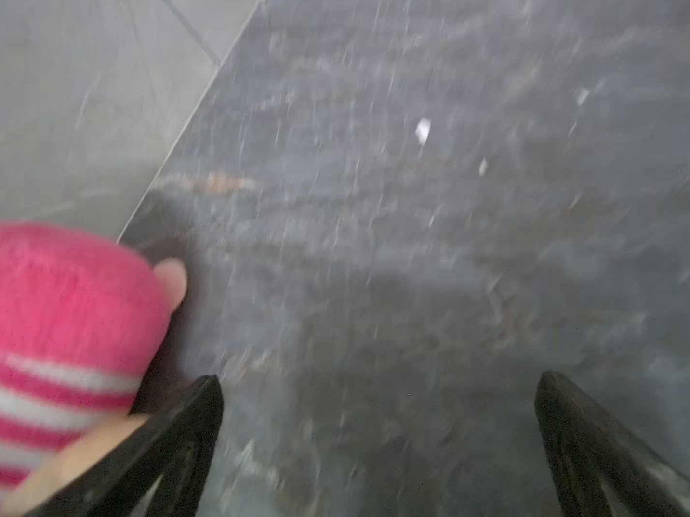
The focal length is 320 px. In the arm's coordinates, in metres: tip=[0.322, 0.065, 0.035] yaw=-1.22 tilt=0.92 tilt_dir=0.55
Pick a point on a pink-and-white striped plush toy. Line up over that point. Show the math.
Pink-and-white striped plush toy: at (16, 340)
Where the gripper would land: (403, 395)
Error right in the image ≈ -0.122 m
Error up in the image ≈ 0.017 m
Image right, in the arm's axes = (cos(yaw), sin(yaw)) = (cos(-1.22), sin(-1.22)) = (0.344, -0.939)
Image up, in the arm's axes = (-sin(yaw), cos(yaw)) = (0.939, 0.344)
Move = error right × image right + error up × image up = -0.122 × (0.344, -0.939) + 0.017 × (0.939, 0.344) = (-0.026, 0.120) m
Goal = tip + move = (0.322, 0.065) + (-0.026, 0.120) = (0.296, 0.185) m
Length of the move = √((-0.026)² + 0.120²) = 0.123 m
Already lined up (within 0.02 m)? 0.123 ≥ 0.02, so no
